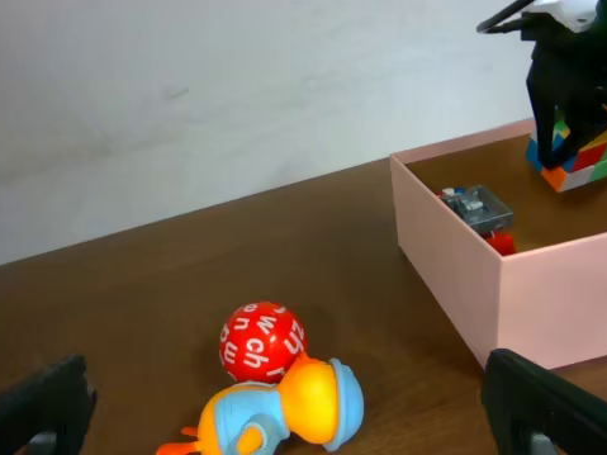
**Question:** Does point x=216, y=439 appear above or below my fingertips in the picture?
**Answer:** below

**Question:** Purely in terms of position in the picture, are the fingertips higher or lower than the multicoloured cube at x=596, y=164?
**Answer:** lower

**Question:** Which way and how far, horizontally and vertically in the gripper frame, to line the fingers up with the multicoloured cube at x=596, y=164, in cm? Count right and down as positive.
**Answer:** (23.9, 2.3)

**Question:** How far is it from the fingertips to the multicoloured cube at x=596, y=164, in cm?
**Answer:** 33.8

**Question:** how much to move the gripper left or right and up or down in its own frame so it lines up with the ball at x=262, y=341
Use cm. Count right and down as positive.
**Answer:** (-2.0, 12.5)

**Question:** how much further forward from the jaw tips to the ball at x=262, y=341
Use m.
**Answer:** 0.152

